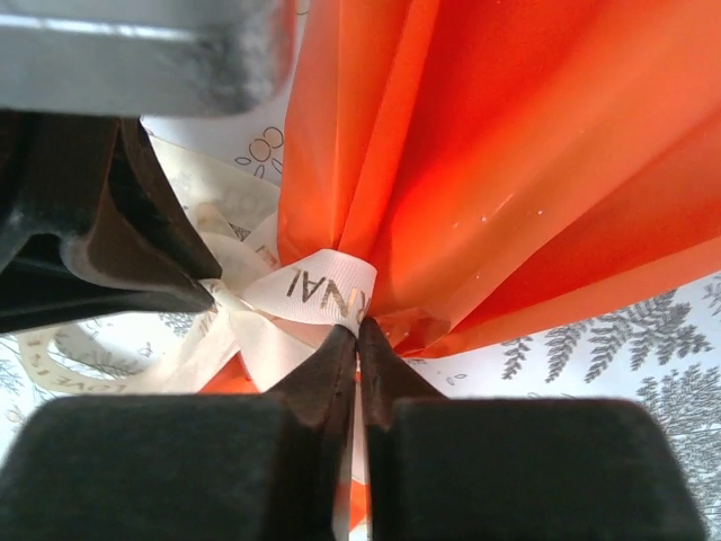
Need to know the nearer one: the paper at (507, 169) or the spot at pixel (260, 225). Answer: The paper at (507, 169).
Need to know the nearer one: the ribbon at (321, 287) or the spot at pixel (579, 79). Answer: The spot at pixel (579, 79).
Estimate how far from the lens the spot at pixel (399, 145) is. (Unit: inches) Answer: ~5.1 inches.
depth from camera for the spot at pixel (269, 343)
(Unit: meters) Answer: ~0.145 meters.
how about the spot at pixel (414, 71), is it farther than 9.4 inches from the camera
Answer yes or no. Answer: No.
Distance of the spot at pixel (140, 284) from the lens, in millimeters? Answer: ~117 millimeters.
